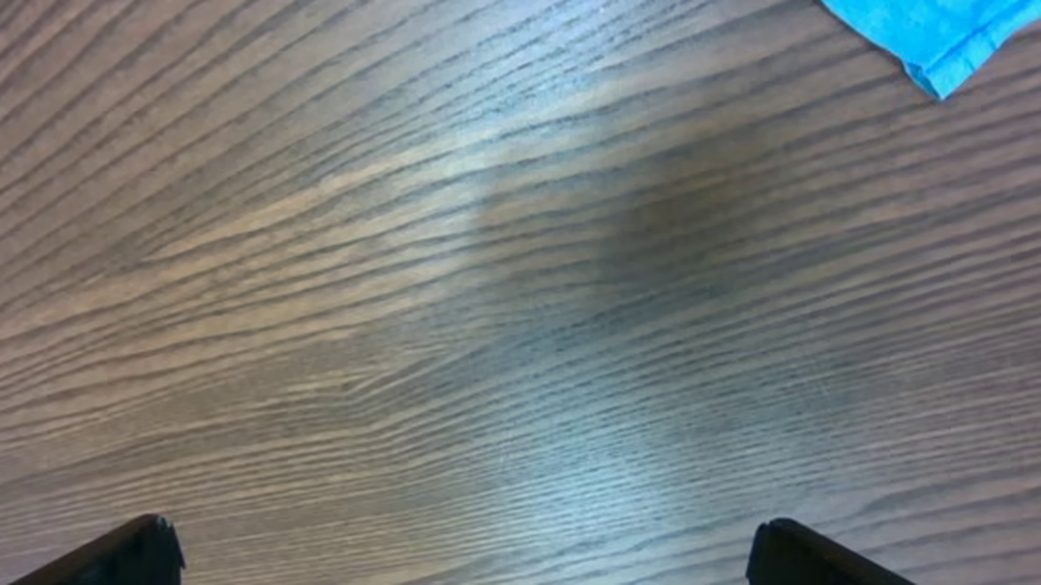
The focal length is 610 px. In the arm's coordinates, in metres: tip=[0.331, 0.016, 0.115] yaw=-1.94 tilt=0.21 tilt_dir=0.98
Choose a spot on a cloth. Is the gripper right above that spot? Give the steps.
Cloth: pixel (944, 29)
Going straight down, the gripper lands at: (539, 294)
Gap right in the image ≈ 0.098 m
Gap up in the image ≈ 0.081 m
Image right, in the arm's axes = (cos(yaw), sin(yaw)) = (cos(-1.94), sin(-1.94)) = (-0.361, -0.933)
Image up, in the arm's axes = (-sin(yaw), cos(yaw)) = (0.933, -0.361)
Move = gap right · image right + gap up · image up = 0.098 · (-0.361, -0.933) + 0.081 · (0.933, -0.361) = (0.040, -0.121) m
New position = tip + move = (0.331, 0.016) + (0.040, -0.121) = (0.371, -0.105) m
Distance to move = √(0.040² + (-0.121)²) = 0.127 m
Lined up (within 0.02 m)? 0.127 ≥ 0.02, so no
